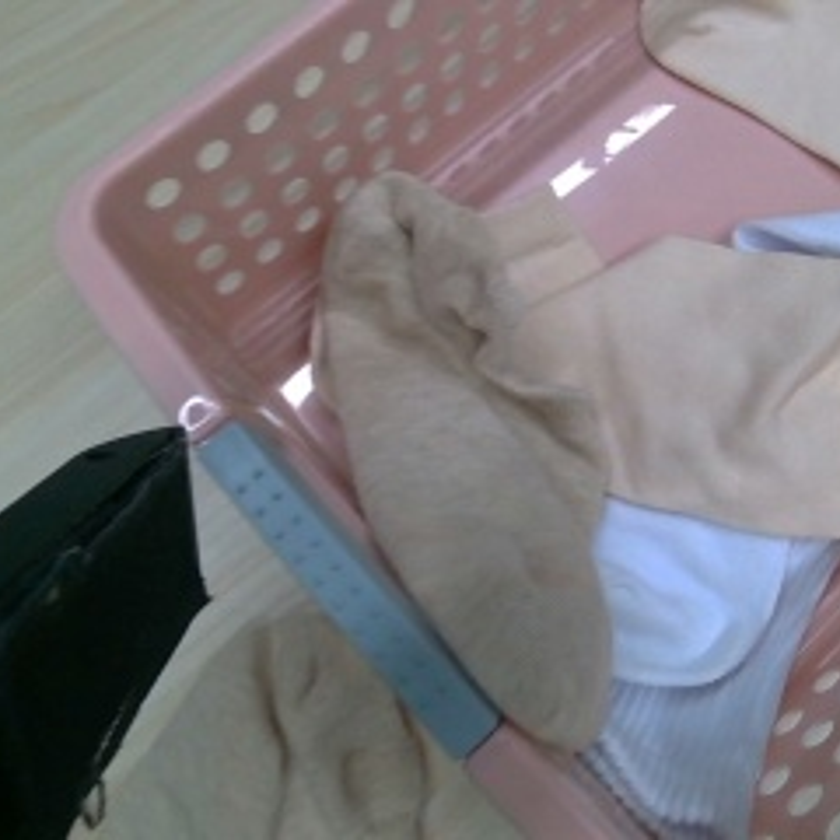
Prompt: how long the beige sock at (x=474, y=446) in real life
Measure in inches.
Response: about 5.8in

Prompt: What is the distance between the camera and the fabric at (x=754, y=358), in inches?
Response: about 8.4in

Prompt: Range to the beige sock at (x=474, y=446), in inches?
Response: about 7.9in

